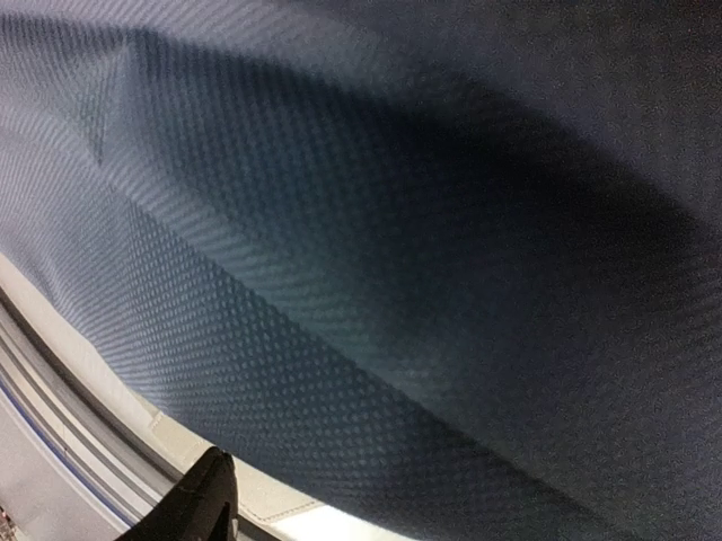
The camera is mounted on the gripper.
Question: Estimate how far from the lens the pale strip near [272, 508] is.
Answer: That's 0.145 meters.

Question: Estimate how far from the lens the spot at [220, 521] is.
Answer: That's 0.079 meters.

Question: Estimate how far from the lens the spot at [107, 381] is.
Answer: That's 0.156 meters.

Question: Estimate how far from the lens the spot at [70, 366] is.
Answer: That's 0.165 meters.

Question: Estimate how far from the lens the spot at [26, 397] is.
Answer: That's 0.183 meters.

Question: Estimate how far from the lens the spot at [157, 475] is.
Answer: That's 0.157 meters.

Question: Looking at this photo, what's the depth of the spot at [29, 396]?
Answer: About 0.181 meters from the camera.

Question: What is the depth value of the spot at [168, 488]?
Answer: Around 0.156 meters.

